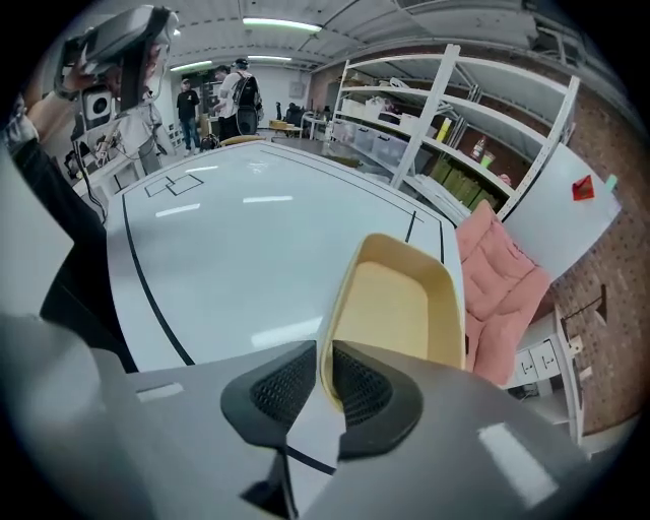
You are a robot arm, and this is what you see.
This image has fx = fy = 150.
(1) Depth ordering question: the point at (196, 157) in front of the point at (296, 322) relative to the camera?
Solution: no
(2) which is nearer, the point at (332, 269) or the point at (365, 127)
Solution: It's the point at (332, 269).
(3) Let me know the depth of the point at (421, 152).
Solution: Close to 136.9 centimeters.
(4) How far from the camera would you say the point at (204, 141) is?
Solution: About 208.0 centimeters.
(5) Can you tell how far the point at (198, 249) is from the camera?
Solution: Roughly 17.0 centimeters from the viewpoint.
